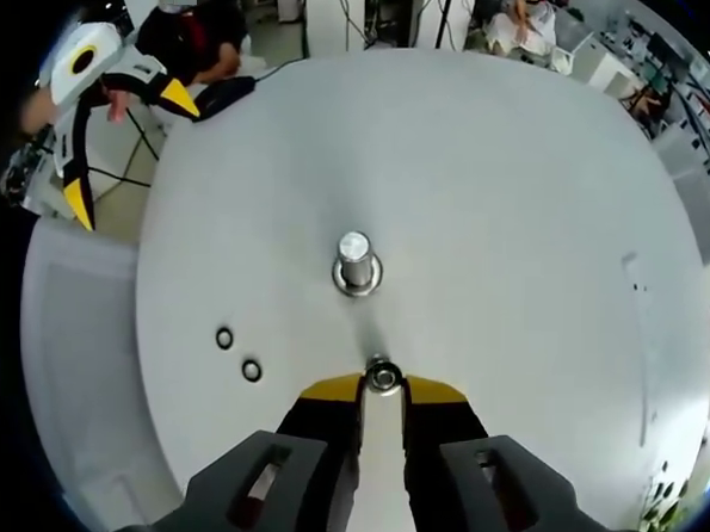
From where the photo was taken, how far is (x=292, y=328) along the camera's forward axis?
0.616 feet

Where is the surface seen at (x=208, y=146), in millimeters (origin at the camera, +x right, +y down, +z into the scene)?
(-192, -153, 261)

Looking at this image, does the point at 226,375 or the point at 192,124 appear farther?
the point at 192,124

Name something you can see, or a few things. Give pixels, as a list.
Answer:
- small ring-shaped washer (382, 376)

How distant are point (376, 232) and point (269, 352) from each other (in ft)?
0.429

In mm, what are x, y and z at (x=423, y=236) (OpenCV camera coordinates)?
(56, -24, 204)

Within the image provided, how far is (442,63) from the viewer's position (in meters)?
0.296

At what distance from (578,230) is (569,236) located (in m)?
0.020

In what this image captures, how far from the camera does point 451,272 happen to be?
0.194 metres

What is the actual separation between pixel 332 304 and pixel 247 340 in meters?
0.077

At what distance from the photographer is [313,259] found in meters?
0.204

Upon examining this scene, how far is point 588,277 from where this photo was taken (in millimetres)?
181

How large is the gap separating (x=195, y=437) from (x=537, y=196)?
0.420 meters

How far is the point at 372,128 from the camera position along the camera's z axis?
0.810ft

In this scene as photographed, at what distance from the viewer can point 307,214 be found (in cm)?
21.7

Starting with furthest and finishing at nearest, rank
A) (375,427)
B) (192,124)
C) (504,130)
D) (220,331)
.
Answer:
(192,124)
(504,130)
(220,331)
(375,427)

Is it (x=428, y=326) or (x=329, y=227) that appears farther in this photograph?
(x=329, y=227)

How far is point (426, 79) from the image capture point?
279mm
